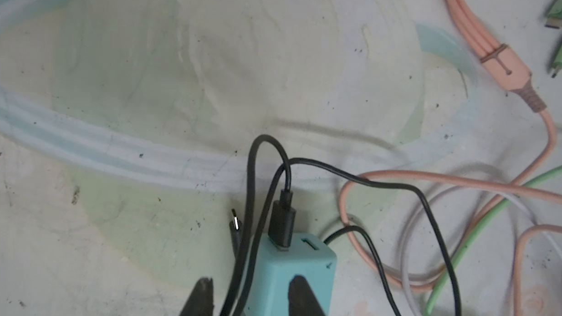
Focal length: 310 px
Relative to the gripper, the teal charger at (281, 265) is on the right.
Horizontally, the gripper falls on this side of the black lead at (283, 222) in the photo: left
